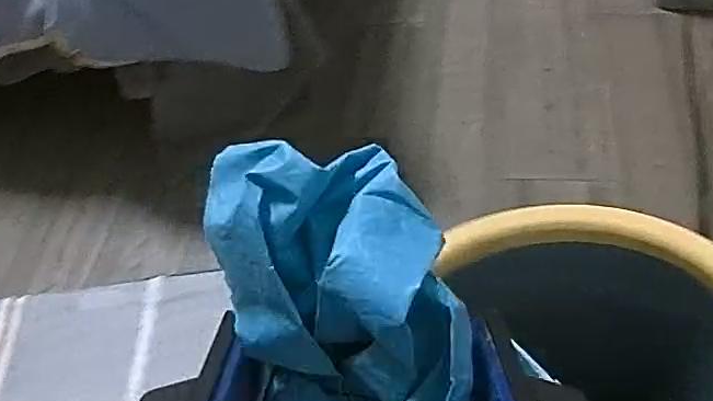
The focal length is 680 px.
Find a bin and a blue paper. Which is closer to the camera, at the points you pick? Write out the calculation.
Bin: at (630, 306), depth ≈ 37.5 cm
Blue paper: at (325, 251), depth ≈ 10.7 cm
Depths: 10.7 < 37.5
Answer: blue paper
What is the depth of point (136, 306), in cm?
42.4
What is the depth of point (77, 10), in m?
0.641
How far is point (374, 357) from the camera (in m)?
0.100
